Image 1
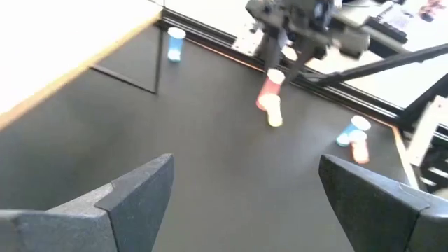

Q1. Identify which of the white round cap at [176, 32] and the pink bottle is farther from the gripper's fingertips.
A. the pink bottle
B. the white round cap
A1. B. the white round cap

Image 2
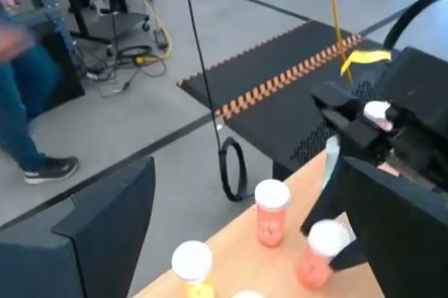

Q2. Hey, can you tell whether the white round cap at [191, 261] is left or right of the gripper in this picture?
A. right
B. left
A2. B. left

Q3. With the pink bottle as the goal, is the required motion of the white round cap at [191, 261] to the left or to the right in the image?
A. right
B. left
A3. A. right

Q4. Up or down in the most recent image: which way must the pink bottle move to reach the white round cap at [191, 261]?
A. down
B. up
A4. A. down

